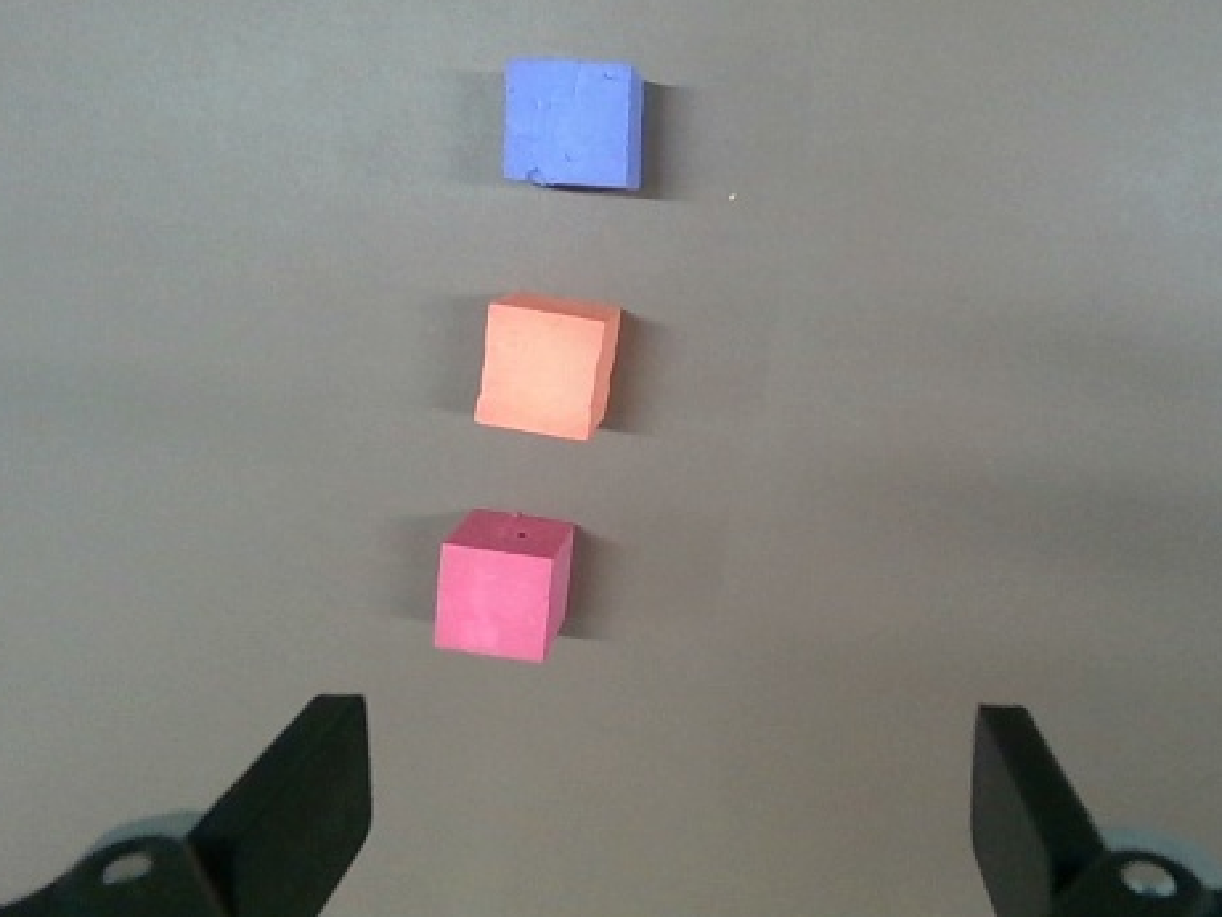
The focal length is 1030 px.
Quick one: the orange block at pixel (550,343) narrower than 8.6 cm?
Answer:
yes
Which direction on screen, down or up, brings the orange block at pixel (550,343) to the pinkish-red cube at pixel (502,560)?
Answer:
down
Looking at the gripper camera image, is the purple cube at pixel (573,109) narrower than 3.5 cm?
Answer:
no
